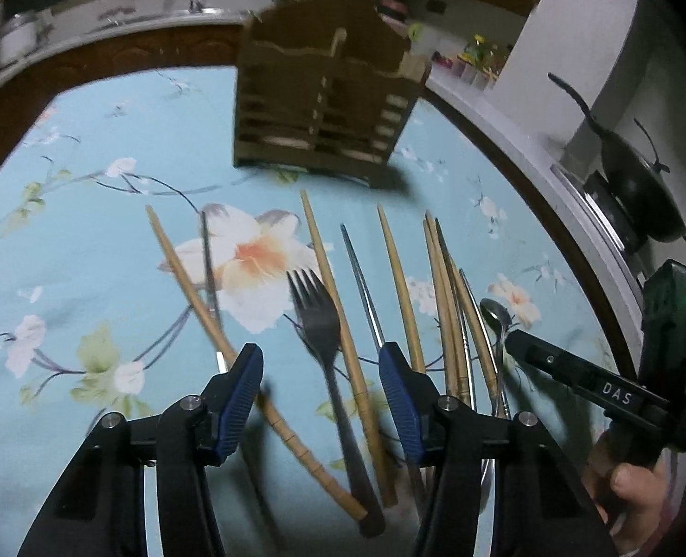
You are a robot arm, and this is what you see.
[request] From the viewpoint of this shot, is the spot at <217, 185> under 400 millimeters away? Answer yes or no.
[reply] yes
[request] So how far is the spot at <499, 303> from the spot at <217, 185>? Tell me briefly.
[reply] About 269 millimeters, straight-line.
[request] Can you measure the spot at <290, 53> to the spot at <428, 104>? Tell me briefly.
[reply] That's roughly 517 millimeters.
[request] Say how much deeper the spot at <407, 164> sits than the spot at <290, 53>. Tell me briefly.
[reply] 169 millimeters.
[request] Depth to the spot at <333, 32>, please. Tell me briefly.
[reply] 186 millimeters from the camera.
